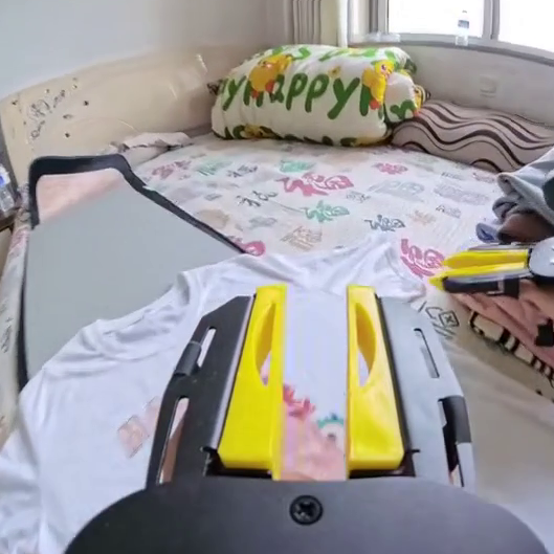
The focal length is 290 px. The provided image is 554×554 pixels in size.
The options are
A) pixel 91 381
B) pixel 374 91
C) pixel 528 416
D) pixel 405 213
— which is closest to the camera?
pixel 528 416

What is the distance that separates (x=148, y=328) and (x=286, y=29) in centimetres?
222.2

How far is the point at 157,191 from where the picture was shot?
106.0 cm

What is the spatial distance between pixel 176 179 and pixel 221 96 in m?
0.72

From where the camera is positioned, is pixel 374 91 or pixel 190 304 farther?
pixel 374 91

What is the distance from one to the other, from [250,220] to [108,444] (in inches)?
22.75

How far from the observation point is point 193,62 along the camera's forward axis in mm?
1715

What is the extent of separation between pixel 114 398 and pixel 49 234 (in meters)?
0.86

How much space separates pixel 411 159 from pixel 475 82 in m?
0.71

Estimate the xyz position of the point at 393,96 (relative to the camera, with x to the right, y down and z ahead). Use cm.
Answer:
(49.5, -80.3, 109.2)

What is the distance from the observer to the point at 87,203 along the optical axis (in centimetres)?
107.6

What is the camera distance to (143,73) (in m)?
1.57

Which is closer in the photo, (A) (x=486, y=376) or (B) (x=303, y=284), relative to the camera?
(A) (x=486, y=376)

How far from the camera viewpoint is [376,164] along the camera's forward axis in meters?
1.03

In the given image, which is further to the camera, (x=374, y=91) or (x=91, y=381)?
(x=374, y=91)

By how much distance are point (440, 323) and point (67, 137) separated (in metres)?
2.08

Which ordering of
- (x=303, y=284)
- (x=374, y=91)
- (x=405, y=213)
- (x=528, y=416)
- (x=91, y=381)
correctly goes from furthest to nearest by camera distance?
(x=374, y=91) → (x=405, y=213) → (x=303, y=284) → (x=91, y=381) → (x=528, y=416)

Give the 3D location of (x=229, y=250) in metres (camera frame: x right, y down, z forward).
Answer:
(-0.100, -0.055, 0.621)

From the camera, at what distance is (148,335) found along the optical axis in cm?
44.5

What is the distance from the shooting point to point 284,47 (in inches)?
54.20

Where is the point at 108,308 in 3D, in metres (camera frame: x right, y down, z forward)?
(-0.324, 0.059, 0.516)

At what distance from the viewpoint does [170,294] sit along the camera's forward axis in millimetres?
522

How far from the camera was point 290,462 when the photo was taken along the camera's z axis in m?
0.27
